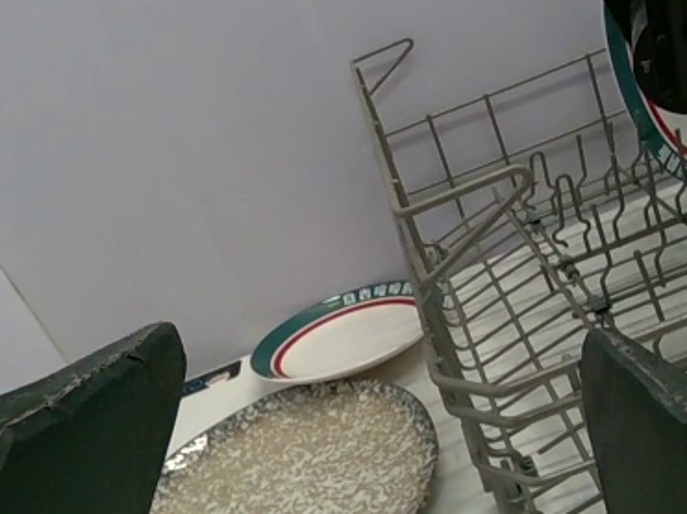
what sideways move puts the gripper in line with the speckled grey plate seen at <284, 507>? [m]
0.085 m to the left
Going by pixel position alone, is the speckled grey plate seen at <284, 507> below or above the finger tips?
below
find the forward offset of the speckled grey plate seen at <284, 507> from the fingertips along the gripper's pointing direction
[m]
0.117 m
